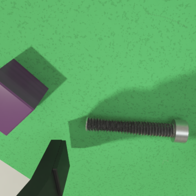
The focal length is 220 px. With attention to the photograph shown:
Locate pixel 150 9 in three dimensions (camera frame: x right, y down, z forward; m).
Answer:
(0.023, -0.038, 0.095)

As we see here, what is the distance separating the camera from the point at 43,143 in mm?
138

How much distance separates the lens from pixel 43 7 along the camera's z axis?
10.0 cm

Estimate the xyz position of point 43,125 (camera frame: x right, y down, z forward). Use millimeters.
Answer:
(-31, 16, 131)

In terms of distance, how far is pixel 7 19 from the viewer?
105mm

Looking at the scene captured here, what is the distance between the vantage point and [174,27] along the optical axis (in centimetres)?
9.8

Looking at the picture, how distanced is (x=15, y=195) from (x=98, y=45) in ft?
0.413

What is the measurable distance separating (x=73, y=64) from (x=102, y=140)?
0.049m

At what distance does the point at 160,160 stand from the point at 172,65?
62mm

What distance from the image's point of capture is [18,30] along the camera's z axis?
0.106 meters

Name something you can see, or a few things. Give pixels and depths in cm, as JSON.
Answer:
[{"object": "bolt", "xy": [164, 129], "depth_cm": 11.4}, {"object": "cube", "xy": [8, 97], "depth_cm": 9.8}]

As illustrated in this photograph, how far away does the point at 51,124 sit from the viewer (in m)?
0.130

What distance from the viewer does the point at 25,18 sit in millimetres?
103

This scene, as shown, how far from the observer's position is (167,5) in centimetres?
9.4
